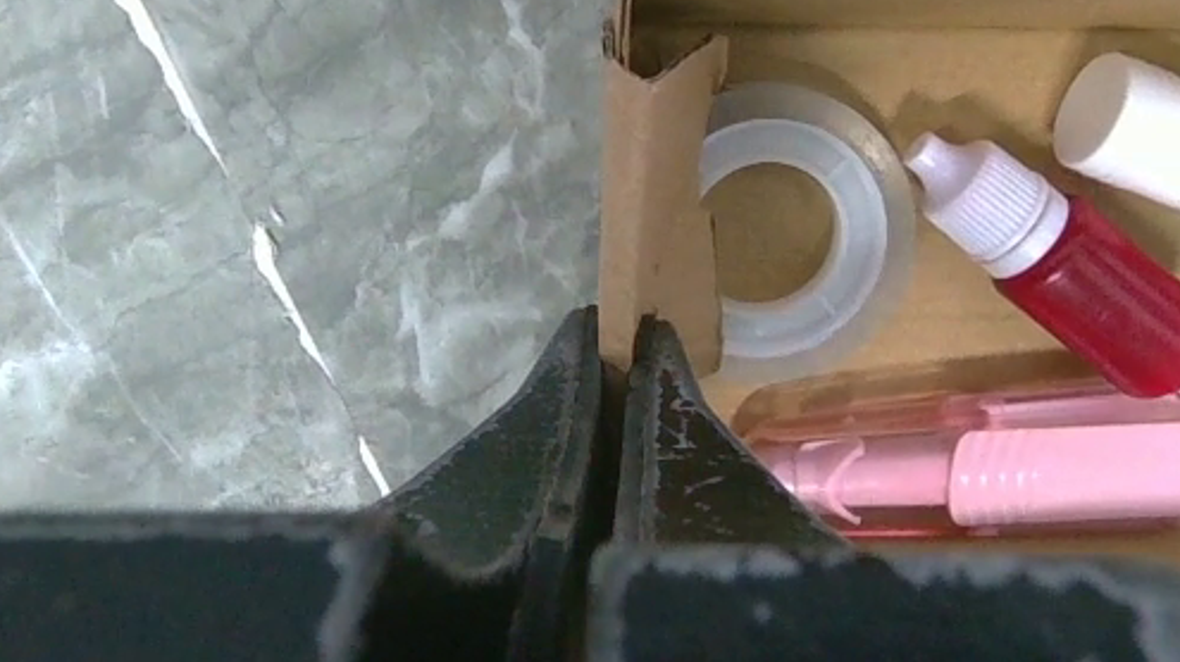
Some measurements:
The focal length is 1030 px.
How wide is the white cap at (992, 203), so I know how far to open the claw? In inches, please. 0.6 inches
How long is the white cap at (992, 203) physically? In inches, please. 1.1 inches
Distance of the white cap at (992, 203) relative to the translucent tape roll at (783, 125)? In inches, please. 1.4 inches
